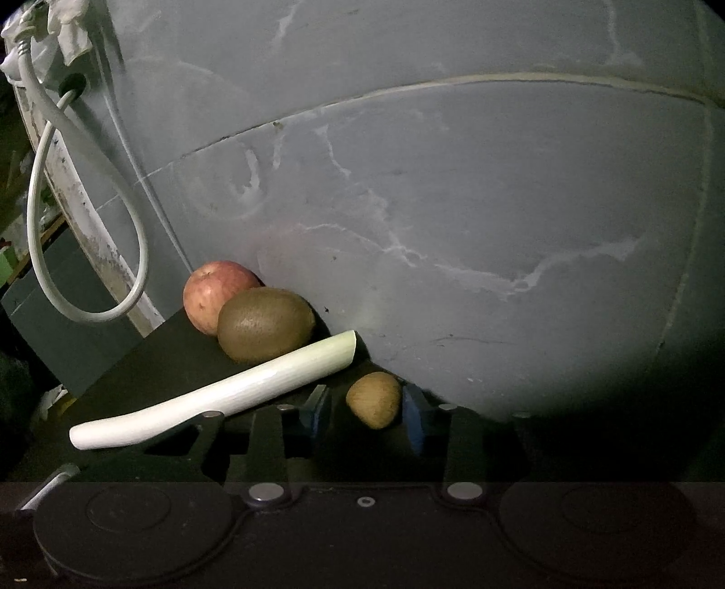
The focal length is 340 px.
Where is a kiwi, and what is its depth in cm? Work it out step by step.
Pixel: (263, 324)
Edges: (256, 287), (273, 358)
Apparent span = sqrt((273 - 256)**2 + (358 - 287)**2) = 73 px
Actual span ~ 4.6 cm
Depth = focal length * actual span / apparent span = 340 * 4.6 / 73 = 21.4 cm
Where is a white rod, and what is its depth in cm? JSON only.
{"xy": [316, 360], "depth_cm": 18.8}
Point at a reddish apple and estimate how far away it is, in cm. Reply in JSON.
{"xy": [212, 283], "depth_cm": 23.4}
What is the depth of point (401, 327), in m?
0.158
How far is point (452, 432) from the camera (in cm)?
8.3
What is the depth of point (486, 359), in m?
0.127
